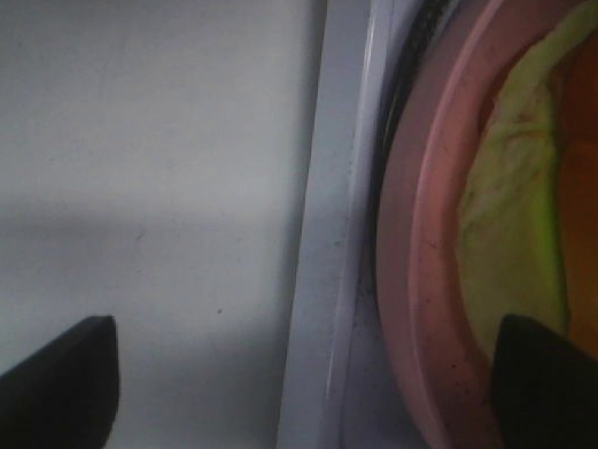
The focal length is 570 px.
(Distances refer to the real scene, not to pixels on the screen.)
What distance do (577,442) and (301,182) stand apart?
0.153 metres

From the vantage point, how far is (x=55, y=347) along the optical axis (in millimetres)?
101

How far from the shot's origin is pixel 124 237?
199mm

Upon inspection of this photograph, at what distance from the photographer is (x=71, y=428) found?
0.099m

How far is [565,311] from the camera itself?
20.2 centimetres

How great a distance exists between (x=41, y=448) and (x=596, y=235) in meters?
0.171

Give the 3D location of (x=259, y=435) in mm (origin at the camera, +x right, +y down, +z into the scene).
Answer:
(-16, 86, 238)

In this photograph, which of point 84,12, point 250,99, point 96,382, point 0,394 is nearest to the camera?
point 0,394

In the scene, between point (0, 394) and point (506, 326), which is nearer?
point (0, 394)

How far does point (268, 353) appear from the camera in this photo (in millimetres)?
234

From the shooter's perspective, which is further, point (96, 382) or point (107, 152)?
point (107, 152)

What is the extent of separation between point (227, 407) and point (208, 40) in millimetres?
139

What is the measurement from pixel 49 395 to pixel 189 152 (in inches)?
4.98

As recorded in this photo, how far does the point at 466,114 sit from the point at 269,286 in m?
0.100

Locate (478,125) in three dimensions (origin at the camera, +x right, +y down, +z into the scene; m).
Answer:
(0.060, -0.033, 0.191)

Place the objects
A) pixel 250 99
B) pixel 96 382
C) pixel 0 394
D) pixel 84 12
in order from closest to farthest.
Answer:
1. pixel 0 394
2. pixel 96 382
3. pixel 84 12
4. pixel 250 99

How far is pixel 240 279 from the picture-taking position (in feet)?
0.731

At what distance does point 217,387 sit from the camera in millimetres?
225

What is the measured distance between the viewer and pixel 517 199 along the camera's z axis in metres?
0.196

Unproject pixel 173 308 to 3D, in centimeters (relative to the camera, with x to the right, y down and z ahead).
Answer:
(-4.6, 3.1, 21.2)

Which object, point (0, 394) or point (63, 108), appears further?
point (63, 108)

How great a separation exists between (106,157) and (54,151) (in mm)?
16

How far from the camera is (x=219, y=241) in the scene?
216mm
